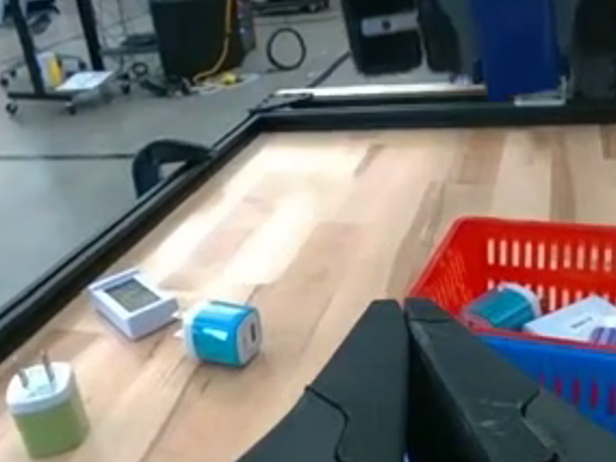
Prompt: The spot at (174, 133) or the spot at (3, 213): which one is nearer the camera?
Response: the spot at (3, 213)

Prompt: Which lies at the greater depth: the spot at (358, 265) or the spot at (11, 244)?
Response: the spot at (11, 244)

Prompt: What's the straight distance from the spot at (3, 213) over to the spot at (573, 330)? Give it in meters.
Response: approximately 2.99 m

Prompt: What's the distance from my viewpoint to the spot at (309, 178)? Give it in meters.
Response: approximately 0.64 m

Prompt: What depth would a depth sensor at the camera report for the spot at (53, 116)? Give it in meters.
Response: approximately 4.21 m

Prompt: Tell me the distance between the camera and the spot at (573, 330). Give it in meters.
Response: approximately 0.34 m

